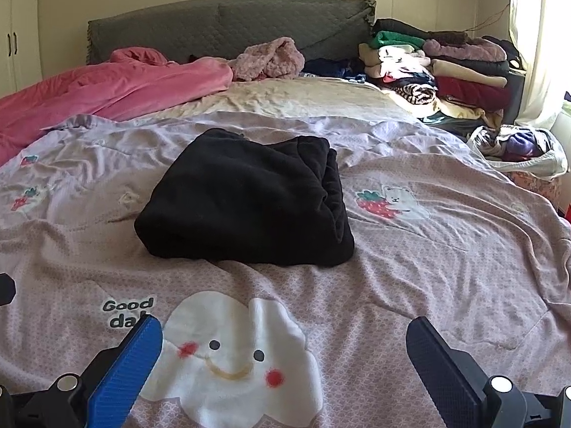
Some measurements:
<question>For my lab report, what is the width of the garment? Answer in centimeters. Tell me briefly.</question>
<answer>I'd say 18 centimeters.</answer>
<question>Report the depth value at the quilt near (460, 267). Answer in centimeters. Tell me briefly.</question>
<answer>Close to 26 centimeters.</answer>
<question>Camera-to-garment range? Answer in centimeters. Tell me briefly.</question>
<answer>Estimated at 27 centimeters.</answer>
